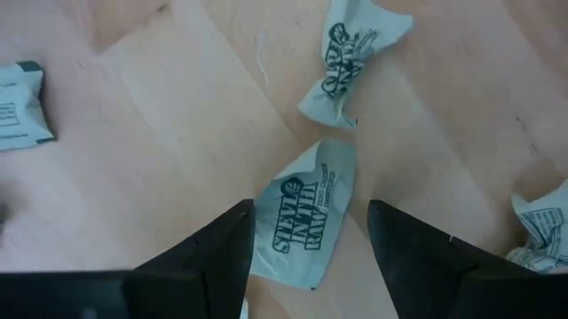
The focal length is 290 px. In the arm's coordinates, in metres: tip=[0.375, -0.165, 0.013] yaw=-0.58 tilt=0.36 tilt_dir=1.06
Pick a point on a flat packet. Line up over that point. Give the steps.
Flat packet: pixel (303, 213)
Where the gripper would land: (312, 212)
Error right in the image ≈ -0.004 m
Error up in the image ≈ 0.000 m
Image right, in the arm's axes = (cos(yaw), sin(yaw)) = (cos(-0.58), sin(-0.58)) = (0.836, -0.548)
Image up, in the arm's axes = (-sin(yaw), cos(yaw)) = (0.548, 0.836)
Move = error right * image right + error up * image up = -0.004 * (0.836, -0.548) + 0.000 * (0.548, 0.836) = (-0.003, 0.002) m
Goal = tip + move = (0.375, -0.165) + (-0.003, 0.002) = (0.372, -0.163) m
Length of the move = sqrt((-0.003)^2 + 0.002^2) = 0.004 m
Lined up already (within 0.02 m)? 0.004 < 0.02, so yes
